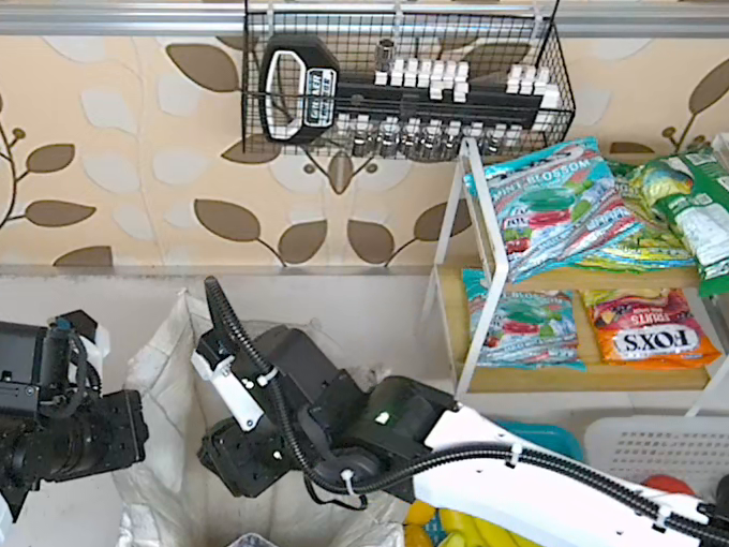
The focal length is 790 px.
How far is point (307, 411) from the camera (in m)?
0.59
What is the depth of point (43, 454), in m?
0.57
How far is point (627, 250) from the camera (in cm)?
74.9
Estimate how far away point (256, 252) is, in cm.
123.8
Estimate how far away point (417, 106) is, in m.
0.84
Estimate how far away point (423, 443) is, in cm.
54.8
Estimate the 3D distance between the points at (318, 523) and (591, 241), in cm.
41.7
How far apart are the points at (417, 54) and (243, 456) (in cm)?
57.7
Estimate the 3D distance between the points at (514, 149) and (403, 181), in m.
0.27
